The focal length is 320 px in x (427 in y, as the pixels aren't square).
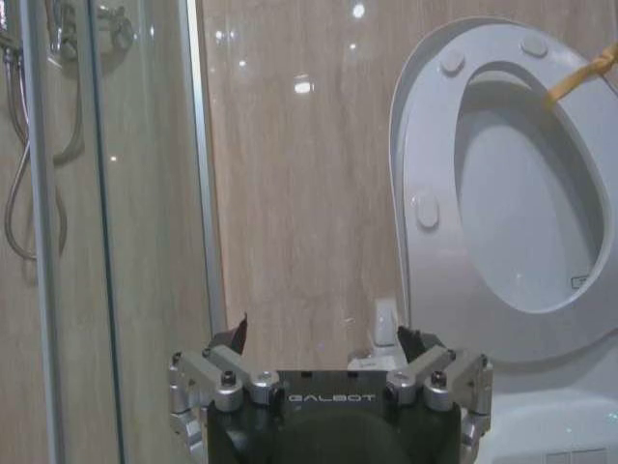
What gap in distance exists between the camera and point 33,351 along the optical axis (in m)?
0.83

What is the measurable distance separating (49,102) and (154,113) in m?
0.25

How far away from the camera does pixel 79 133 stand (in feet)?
1.34

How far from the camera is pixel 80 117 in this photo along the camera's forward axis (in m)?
0.41

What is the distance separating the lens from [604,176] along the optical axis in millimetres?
450

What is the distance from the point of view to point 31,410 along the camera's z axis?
81.5cm

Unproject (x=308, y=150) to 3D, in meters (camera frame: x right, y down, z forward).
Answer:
(-0.003, -0.169, 0.819)

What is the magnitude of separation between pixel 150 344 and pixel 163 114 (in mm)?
360

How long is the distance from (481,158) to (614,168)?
17.3 cm

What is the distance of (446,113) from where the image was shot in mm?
505

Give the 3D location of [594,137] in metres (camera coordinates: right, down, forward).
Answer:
(0.430, -0.112, 0.466)

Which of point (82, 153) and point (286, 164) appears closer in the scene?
point (82, 153)

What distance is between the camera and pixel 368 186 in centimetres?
79.9

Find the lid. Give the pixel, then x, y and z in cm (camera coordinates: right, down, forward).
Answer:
(425,134), at (18.6, -12.3, 50.0)

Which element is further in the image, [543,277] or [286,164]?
[286,164]

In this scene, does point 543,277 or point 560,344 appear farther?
point 543,277

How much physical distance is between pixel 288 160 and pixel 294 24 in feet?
0.95

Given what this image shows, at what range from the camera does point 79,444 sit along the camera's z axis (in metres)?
0.37
